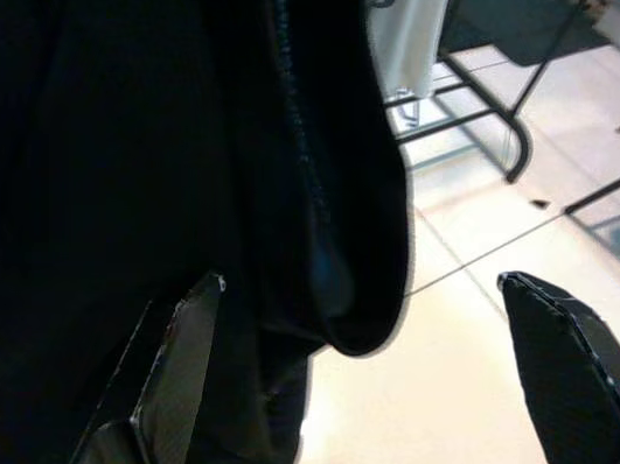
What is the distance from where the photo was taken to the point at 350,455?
76.3 cm

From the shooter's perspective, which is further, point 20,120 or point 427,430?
point 427,430

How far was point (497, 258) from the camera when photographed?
0.957 m

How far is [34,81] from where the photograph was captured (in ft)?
0.275

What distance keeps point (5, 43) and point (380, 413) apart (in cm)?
81.6

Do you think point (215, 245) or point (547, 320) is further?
point (215, 245)

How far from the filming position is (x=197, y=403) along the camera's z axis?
3.71 inches

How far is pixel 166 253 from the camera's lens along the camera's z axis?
0.355ft

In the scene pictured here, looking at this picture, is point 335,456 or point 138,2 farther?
point 335,456

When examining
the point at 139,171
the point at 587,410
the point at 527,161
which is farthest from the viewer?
the point at 527,161

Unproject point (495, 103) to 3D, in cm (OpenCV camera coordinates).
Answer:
(41.0, -28.5, 102.1)

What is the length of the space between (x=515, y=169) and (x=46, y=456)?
109.4cm

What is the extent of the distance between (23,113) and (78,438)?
0.186ft

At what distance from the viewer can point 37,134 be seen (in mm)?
88

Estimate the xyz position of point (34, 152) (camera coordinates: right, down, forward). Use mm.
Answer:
(-51, -15, 90)

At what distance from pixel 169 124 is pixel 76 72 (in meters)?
0.018

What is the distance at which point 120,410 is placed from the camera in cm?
6.7

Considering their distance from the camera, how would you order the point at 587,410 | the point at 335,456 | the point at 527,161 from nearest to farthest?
the point at 587,410, the point at 335,456, the point at 527,161

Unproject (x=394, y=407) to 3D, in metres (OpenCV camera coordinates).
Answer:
(0.144, 0.300, 0.811)

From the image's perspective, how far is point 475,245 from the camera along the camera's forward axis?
0.961 meters

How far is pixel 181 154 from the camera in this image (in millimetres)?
96

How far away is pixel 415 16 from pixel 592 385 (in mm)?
620

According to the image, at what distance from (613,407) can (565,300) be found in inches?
0.95
